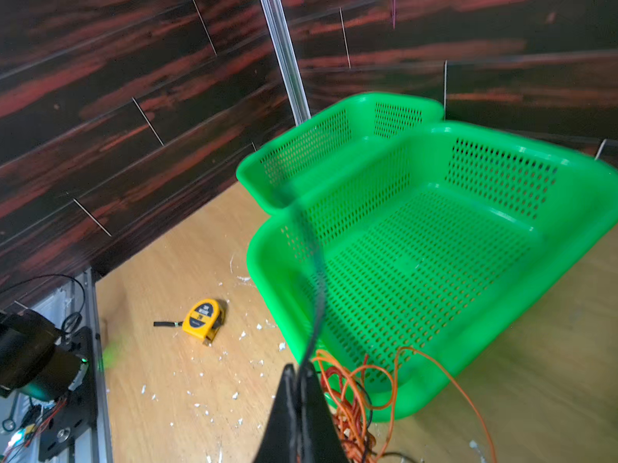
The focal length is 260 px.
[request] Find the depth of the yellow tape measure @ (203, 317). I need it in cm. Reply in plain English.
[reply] Looks like 39.8 centimetres.
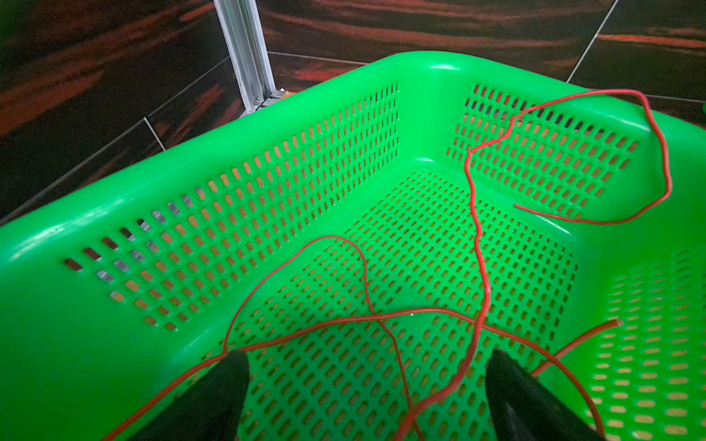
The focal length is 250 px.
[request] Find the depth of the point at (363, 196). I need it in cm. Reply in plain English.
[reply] Looks like 26.5 centimetres.
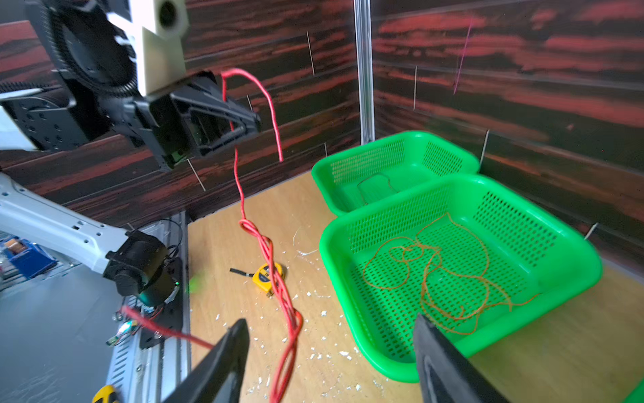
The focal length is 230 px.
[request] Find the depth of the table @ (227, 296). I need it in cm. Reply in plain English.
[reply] Looks like 49.1 centimetres.
